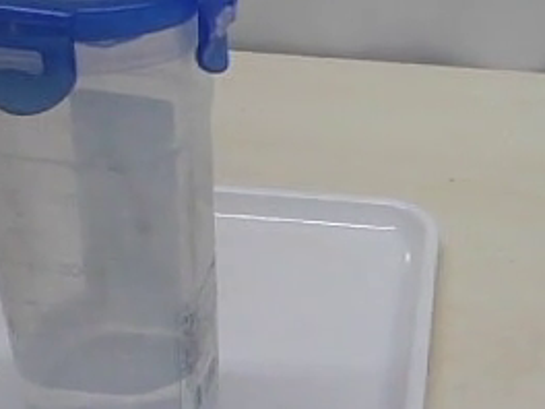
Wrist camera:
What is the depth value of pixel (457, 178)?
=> Approximately 56.4 cm.
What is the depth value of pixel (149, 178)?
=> Approximately 30.3 cm.
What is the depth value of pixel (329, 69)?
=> Approximately 69.8 cm.
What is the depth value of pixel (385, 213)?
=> Approximately 51.5 cm.
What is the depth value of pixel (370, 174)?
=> Approximately 56.9 cm.
